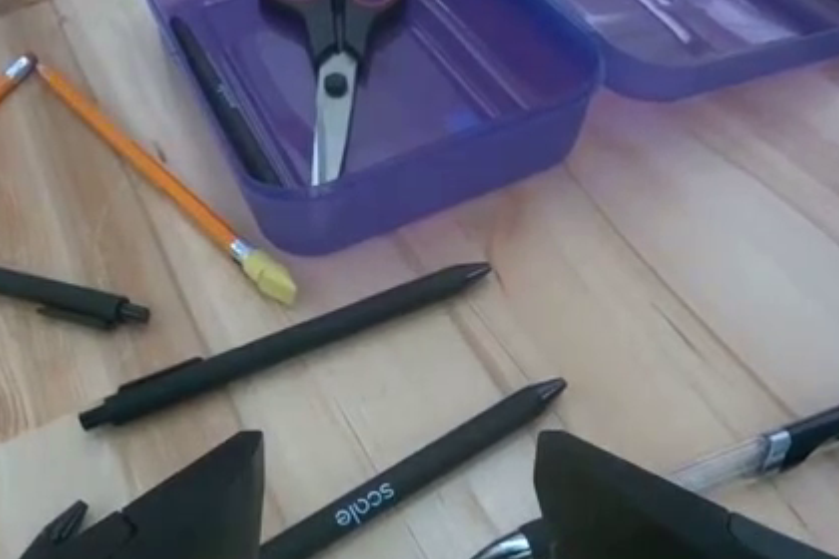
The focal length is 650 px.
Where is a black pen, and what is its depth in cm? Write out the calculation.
Position in the image: (198, 376)
Edge pixels: (80, 420), (487, 265)
Size in the image = √((487 - 80)² + (420 - 265)²) = 436 px
Actual size ≈ 14.4 cm
Depth = focal length × actual size / size in the image = 650 × 14.4 / 436 = 21.5 cm
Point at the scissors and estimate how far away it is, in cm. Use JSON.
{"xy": [352, 18], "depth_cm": 29.7}
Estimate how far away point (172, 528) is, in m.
0.070
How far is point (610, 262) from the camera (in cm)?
22.8
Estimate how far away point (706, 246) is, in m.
0.228
